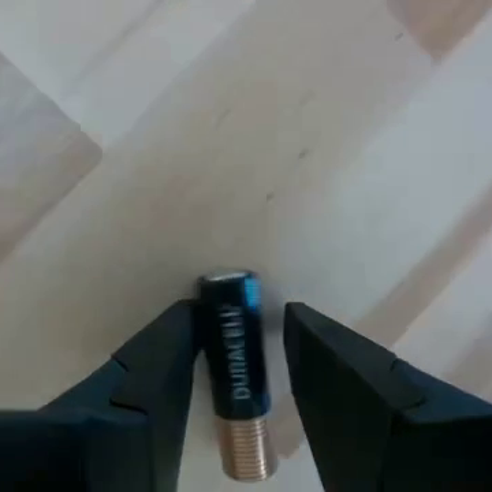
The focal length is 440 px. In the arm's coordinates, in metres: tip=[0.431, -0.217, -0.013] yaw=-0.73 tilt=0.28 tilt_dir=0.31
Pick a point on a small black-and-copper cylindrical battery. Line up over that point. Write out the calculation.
Small black-and-copper cylindrical battery: pixel (238, 372)
Where the gripper would land: (235, 328)
Gap right in the picture ≈ -0.004 m
Gap up in the picture ≈ -0.003 m
Picture right, in the arm's axes = (cos(yaw), sin(yaw)) = (cos(-0.73), sin(-0.73)) = (0.745, -0.667)
Picture up, in the arm's axes = (-sin(yaw), cos(yaw)) = (0.667, 0.745)
Move = gap right * picture right + gap up * picture up = -0.004 * (0.745, -0.667) + (-0.003) * (0.667, 0.745) = (-0.005, 0.000) m
Target = tip + move = (0.431, -0.217) + (-0.005, 0.000) = (0.426, -0.217) m
Length of the move = sqrt((-0.005)^2 + 0.000^2) = 0.005 m
Lined up already (within 0.02 m)? 0.005 < 0.02, so yes
